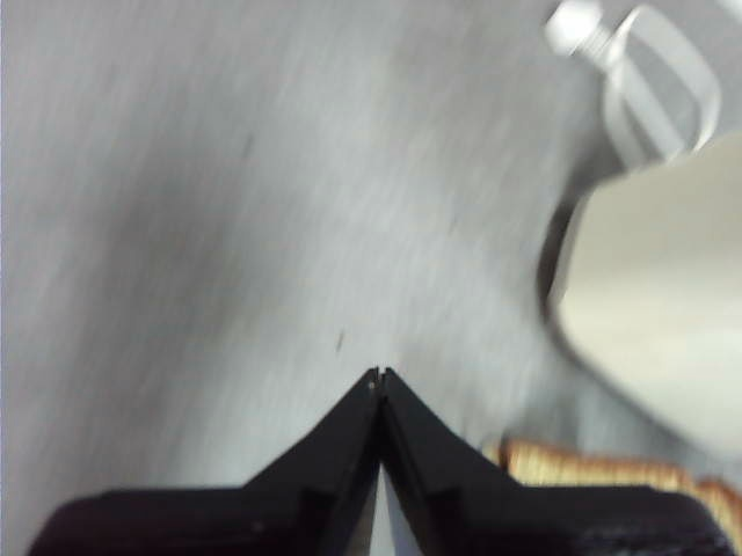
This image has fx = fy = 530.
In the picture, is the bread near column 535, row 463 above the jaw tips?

No.

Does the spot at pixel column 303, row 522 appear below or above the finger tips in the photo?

The spot at pixel column 303, row 522 appears below the finger tips in the photo.

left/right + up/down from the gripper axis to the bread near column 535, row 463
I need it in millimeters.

Shift 94mm right and 147mm down.

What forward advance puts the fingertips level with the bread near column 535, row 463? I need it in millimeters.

It's 147mm.

